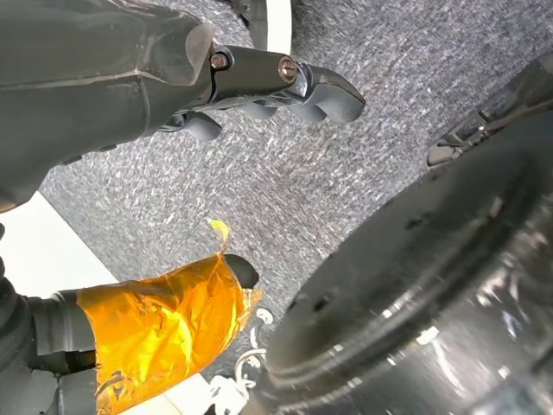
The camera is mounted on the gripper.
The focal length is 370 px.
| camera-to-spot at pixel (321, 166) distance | 736 millimetres. |
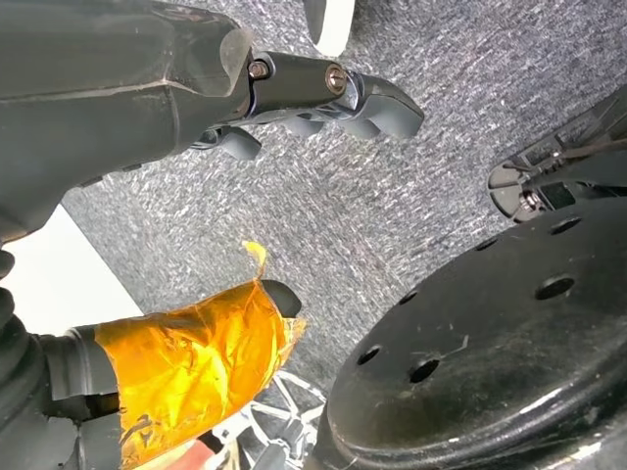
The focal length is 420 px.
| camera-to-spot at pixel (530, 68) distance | 535 millimetres. |
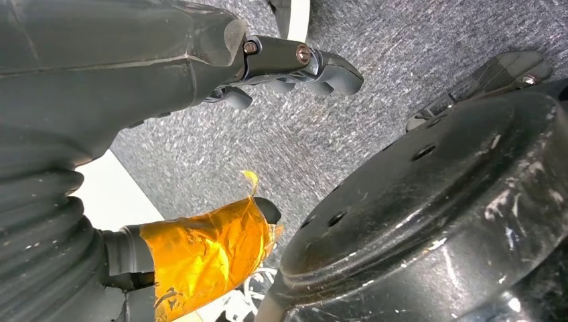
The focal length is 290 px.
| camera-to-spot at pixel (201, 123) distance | 972 millimetres. |
